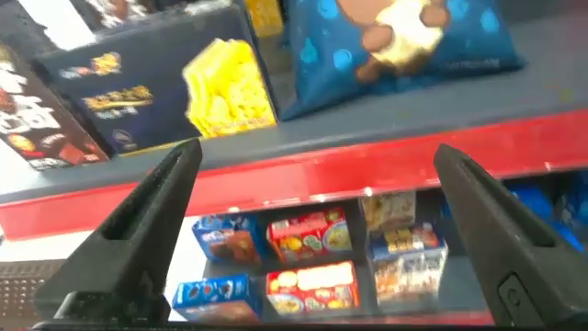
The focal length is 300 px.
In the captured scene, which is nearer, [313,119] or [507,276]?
[507,276]

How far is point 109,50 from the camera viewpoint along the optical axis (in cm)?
23.2

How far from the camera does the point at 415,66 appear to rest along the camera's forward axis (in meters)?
0.24

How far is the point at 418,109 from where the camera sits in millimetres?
248

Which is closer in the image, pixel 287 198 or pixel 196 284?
pixel 287 198

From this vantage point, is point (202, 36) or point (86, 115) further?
point (86, 115)

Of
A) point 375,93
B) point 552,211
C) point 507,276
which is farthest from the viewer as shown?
point 552,211

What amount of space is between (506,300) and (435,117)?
7.33 inches

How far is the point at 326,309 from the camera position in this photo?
0.57 m

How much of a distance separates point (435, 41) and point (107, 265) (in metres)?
0.25

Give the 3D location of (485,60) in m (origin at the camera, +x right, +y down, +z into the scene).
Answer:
(0.153, -0.087, 0.235)

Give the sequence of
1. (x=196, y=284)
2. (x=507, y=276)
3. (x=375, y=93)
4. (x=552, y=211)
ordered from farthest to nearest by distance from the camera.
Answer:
(x=196, y=284)
(x=552, y=211)
(x=375, y=93)
(x=507, y=276)

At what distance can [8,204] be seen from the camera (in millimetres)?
307

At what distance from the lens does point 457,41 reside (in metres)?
0.22

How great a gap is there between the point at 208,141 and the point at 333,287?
0.36m

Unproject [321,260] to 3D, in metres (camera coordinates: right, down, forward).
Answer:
(0.060, 0.200, 0.656)

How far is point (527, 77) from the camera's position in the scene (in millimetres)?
248

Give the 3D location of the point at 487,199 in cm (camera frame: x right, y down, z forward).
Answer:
(5.9, 0.9, 9.0)

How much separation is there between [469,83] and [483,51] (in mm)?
30

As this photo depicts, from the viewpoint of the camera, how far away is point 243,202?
279 millimetres

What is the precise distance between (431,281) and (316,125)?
0.41 meters

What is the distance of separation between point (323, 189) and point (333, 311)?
0.40 metres

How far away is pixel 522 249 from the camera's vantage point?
7.5 centimetres
